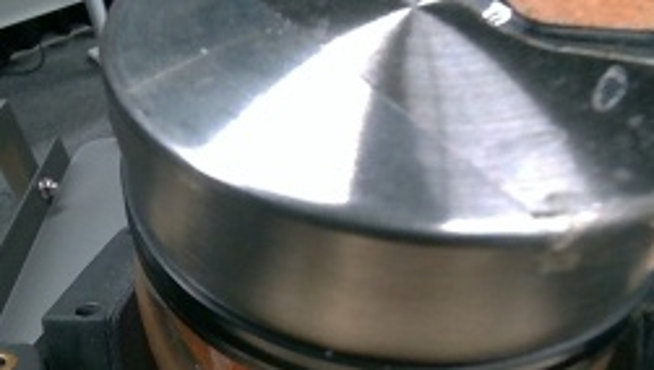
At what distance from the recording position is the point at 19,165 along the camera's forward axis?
0.245 metres

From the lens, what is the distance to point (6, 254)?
226 millimetres

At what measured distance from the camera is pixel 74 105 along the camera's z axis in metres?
1.807

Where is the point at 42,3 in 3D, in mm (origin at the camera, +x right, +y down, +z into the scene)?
(-897, -570, 1783)

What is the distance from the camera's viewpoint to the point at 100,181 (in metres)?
0.281

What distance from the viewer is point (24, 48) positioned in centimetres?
203.1

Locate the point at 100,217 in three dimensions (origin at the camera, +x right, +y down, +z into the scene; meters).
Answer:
(-0.106, 0.015, 0.259)

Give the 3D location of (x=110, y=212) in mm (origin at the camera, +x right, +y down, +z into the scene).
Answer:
(-102, 13, 262)

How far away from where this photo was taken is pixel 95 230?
253mm

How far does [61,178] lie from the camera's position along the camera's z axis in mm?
281

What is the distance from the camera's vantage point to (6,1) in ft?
5.618

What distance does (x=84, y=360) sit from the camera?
0.068m
